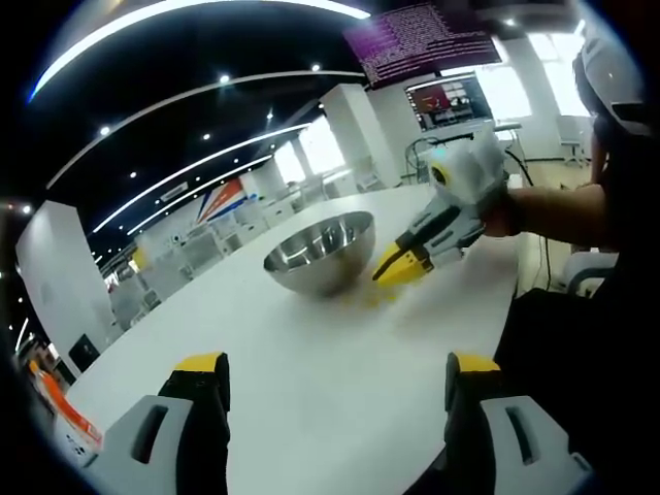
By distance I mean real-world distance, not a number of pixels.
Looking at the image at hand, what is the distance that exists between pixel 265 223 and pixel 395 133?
3.15m

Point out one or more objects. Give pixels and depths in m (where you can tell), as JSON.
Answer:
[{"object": "white table", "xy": [309, 361], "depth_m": 0.233}, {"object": "stainless steel bowl", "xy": [320, 251]}, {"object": "monitor", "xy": [449, 98], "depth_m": 2.785}]

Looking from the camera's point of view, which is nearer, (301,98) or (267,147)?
(301,98)

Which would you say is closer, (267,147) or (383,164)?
(383,164)

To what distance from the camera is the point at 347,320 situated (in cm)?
27.9

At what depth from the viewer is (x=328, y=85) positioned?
11.558 feet

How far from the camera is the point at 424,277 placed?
29.0 centimetres

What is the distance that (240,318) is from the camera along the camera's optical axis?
398mm

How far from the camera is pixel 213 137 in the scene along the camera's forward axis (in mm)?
3559

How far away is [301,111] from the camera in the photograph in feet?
13.97

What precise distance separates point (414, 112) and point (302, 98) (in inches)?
90.13

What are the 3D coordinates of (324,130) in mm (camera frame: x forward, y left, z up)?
(4568, 320, 2852)

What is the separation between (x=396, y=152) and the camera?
3971 mm

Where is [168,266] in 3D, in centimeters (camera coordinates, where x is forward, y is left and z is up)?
(171.3, 170.8, -14.8)

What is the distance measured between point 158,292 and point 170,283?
0.17 metres

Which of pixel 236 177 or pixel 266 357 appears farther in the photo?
pixel 236 177

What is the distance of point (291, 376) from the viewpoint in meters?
0.22

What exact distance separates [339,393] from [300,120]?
5694 mm
